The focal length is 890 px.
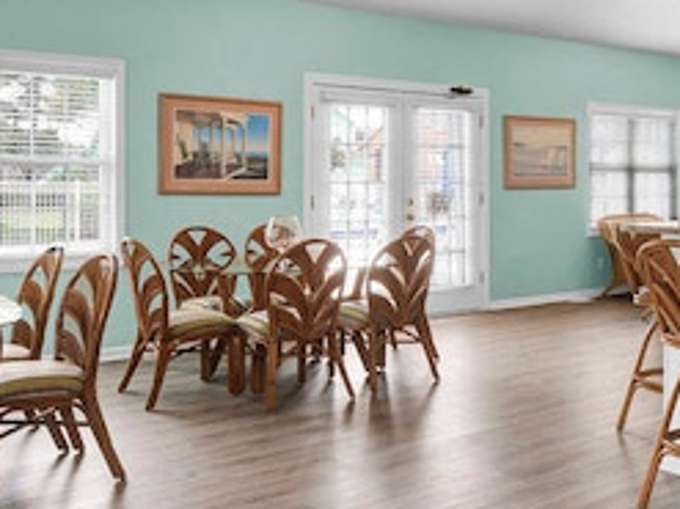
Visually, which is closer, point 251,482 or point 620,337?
point 251,482

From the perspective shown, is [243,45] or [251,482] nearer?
[251,482]

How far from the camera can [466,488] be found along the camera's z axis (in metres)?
3.55

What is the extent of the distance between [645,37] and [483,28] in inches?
71.0

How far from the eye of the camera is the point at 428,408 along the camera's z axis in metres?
4.79

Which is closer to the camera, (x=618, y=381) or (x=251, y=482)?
(x=251, y=482)

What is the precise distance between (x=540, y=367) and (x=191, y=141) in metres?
2.99

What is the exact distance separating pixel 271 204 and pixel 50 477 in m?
3.42

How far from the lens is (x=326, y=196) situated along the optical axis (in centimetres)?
731

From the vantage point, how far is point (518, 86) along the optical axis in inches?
323

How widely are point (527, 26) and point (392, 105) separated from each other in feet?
5.03

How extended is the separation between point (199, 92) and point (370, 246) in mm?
1951

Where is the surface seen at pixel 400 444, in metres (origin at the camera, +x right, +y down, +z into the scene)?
(0.30, 0.87, 4.17)

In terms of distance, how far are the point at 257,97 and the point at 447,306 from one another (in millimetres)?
2537

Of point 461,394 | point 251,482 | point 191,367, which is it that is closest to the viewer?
point 251,482

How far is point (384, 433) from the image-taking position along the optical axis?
4365mm

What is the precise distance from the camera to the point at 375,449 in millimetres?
4109

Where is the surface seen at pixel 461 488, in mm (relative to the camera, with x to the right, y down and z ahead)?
(493, 919, 3549)

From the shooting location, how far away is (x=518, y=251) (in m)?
8.36

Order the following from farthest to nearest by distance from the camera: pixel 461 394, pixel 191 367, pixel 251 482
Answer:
pixel 191 367
pixel 461 394
pixel 251 482

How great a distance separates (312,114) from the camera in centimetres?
715

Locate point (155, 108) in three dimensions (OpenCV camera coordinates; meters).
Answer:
(-1.26, -1.05, 6.53)

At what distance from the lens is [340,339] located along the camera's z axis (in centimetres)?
517
